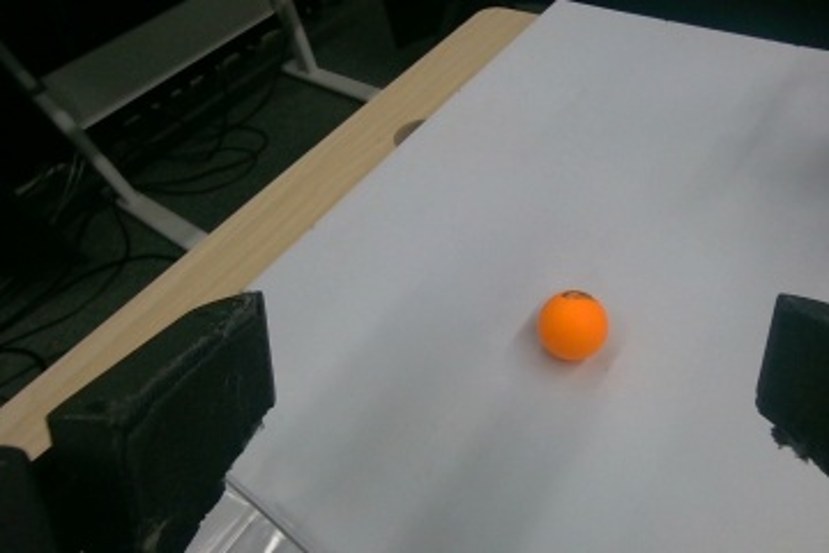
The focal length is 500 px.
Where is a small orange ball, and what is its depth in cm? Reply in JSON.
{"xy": [572, 319], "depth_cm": 27.8}
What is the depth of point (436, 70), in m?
0.551
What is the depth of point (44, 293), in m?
1.367
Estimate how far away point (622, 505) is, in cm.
25.5
